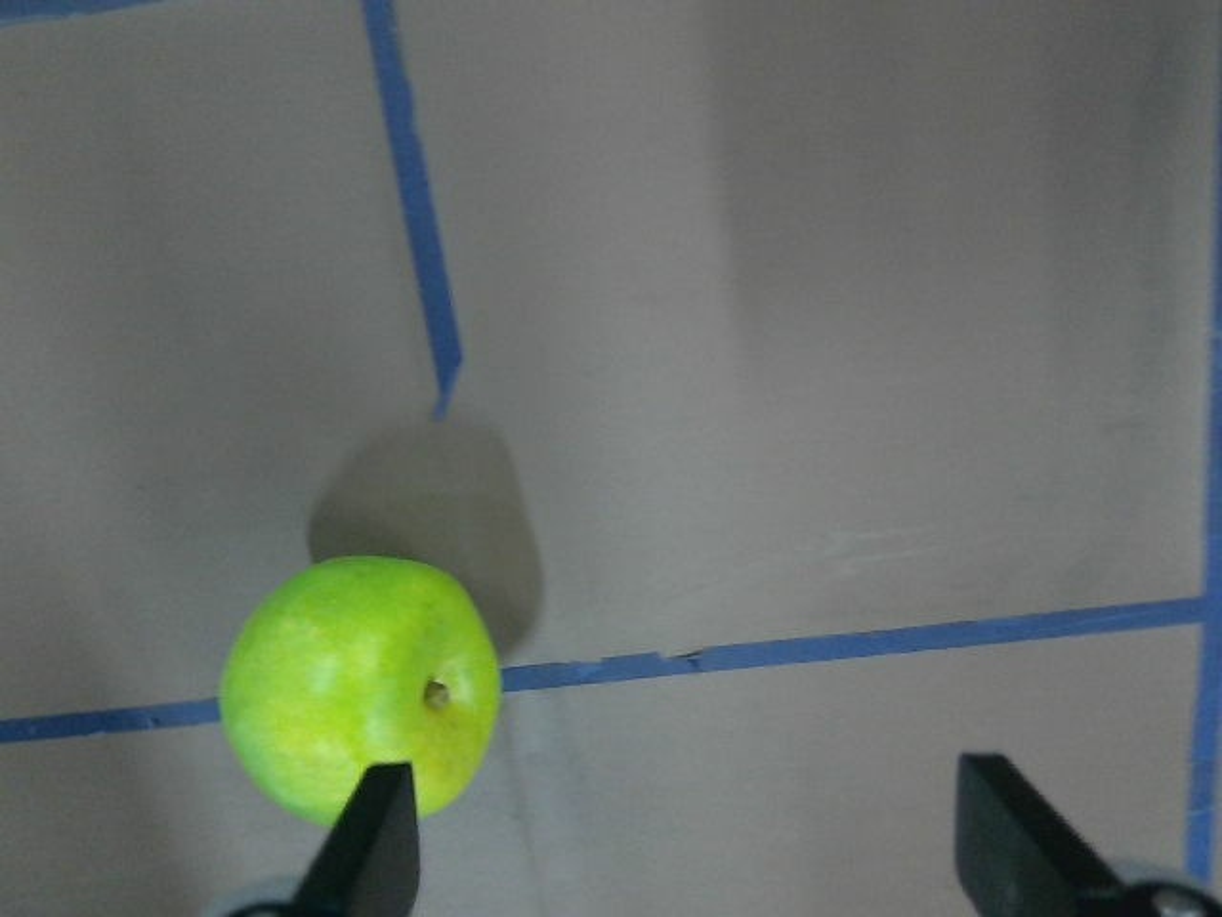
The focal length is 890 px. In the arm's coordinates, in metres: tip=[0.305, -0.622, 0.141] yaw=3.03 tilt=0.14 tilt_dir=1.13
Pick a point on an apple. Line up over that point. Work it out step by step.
Apple: pixel (363, 667)
Where the gripper would land: (669, 526)
Error right in the image ≈ -0.088 m
Error up in the image ≈ -0.023 m
Image right, in the arm's axes = (cos(yaw), sin(yaw)) = (cos(3.03), sin(3.03)) = (-0.994, 0.111)
Image up, in the arm's axes = (-sin(yaw), cos(yaw)) = (-0.111, -0.994)
Move = error right · image right + error up · image up = -0.088 · (-0.994, 0.111) + (-0.023) · (-0.111, -0.994) = (0.090, 0.013) m
Target = tip + move = (0.305, -0.622) + (0.090, 0.013) = (0.395, -0.609) m
Length of the move = √(0.090² + 0.013²) = 0.091 m
Lined up already (within 0.02 m)? 0.091 ≥ 0.02, so no
